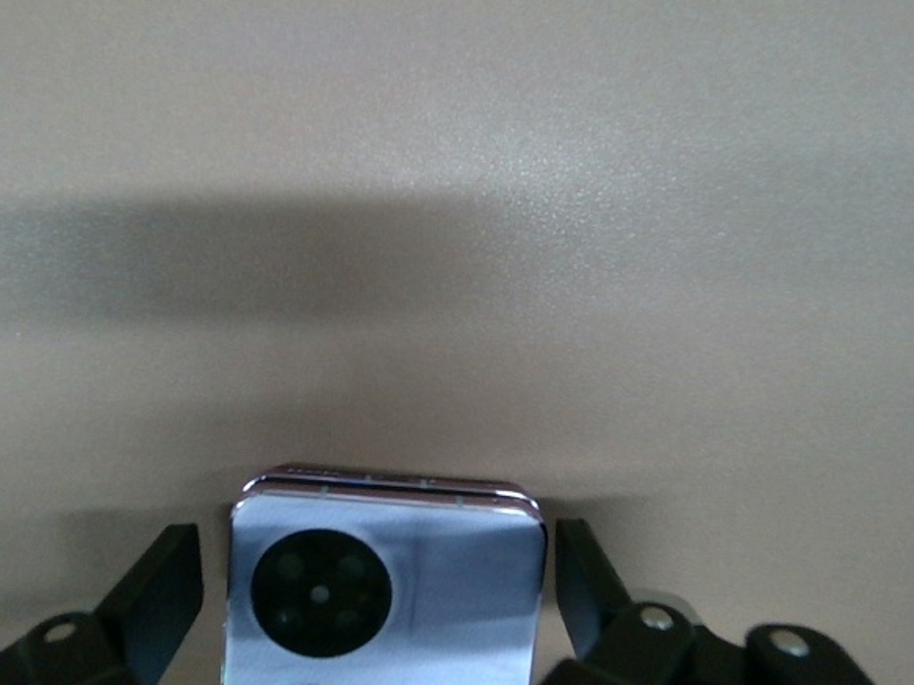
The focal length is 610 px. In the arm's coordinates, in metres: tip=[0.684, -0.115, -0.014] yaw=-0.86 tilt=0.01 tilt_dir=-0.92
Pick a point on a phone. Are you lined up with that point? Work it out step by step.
Phone: pixel (368, 579)
Where the gripper would land: (378, 532)
Error right in the image ≈ -0.001 m
Error up in the image ≈ 0.001 m
Image right, in the arm's axes = (cos(yaw), sin(yaw)) = (cos(-0.86), sin(-0.86)) = (0.652, -0.758)
Image up, in the arm's axes = (-sin(yaw), cos(yaw)) = (0.758, 0.652)
Move = error right * image right + error up * image up = -0.001 * (0.652, -0.758) + 0.001 * (0.758, 0.652) = (0.000, 0.001) m
New position = tip + move = (0.684, -0.115) + (0.000, 0.001) = (0.684, -0.114) m
Length of the move = sqrt(0.000^2 + 0.001^2) = 0.001 m
Lined up (within 0.02 m)? 0.001 < 0.02, so yes
